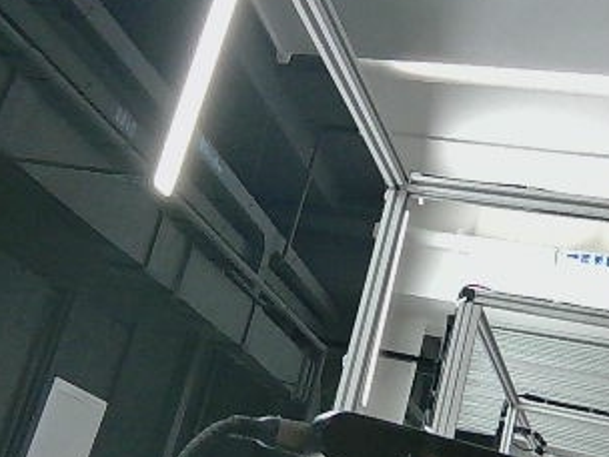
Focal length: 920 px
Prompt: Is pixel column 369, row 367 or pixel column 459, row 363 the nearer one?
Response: Pixel column 369, row 367.

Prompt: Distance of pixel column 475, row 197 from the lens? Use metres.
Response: 1.53m.

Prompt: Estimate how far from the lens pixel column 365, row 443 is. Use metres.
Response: 0.35m.

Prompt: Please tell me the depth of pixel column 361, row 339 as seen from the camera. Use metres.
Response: 1.45m.

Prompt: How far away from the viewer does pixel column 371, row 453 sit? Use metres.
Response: 0.35m.

